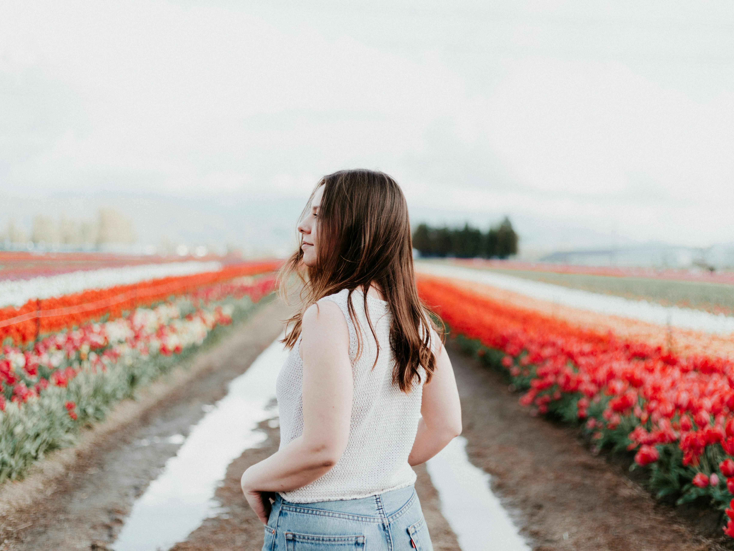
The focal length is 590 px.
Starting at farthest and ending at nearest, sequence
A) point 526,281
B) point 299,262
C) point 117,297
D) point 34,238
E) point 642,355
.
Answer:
point 34,238, point 526,281, point 117,297, point 642,355, point 299,262

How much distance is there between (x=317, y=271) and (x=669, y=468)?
12.2 ft

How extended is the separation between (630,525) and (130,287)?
1120 cm

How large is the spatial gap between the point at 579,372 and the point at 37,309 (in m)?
6.06

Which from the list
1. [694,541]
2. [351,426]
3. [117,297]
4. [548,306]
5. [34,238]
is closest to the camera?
[351,426]

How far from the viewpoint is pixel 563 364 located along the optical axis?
6.36 meters

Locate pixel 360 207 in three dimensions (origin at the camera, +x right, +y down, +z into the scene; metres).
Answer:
(-0.01, -0.15, 1.34)

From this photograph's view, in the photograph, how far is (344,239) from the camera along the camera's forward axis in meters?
1.35

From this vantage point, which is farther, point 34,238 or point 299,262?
point 34,238

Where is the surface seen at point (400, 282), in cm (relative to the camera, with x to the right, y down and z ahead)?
(8, 2, 136)

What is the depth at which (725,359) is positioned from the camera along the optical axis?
5354 millimetres

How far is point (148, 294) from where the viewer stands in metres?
12.1

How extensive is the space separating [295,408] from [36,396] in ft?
14.4

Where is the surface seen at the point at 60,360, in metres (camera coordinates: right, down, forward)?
(-3.14, 0.88, 6.09)

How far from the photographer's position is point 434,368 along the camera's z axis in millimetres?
1450

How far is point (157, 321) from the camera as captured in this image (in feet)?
29.9

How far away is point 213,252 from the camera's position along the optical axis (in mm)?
75107

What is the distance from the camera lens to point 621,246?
44.2 meters

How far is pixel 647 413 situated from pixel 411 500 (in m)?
3.67

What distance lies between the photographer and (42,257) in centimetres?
1497

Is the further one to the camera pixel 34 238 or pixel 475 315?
pixel 34 238

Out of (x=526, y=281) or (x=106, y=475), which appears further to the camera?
(x=526, y=281)

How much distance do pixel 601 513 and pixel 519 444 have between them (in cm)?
162
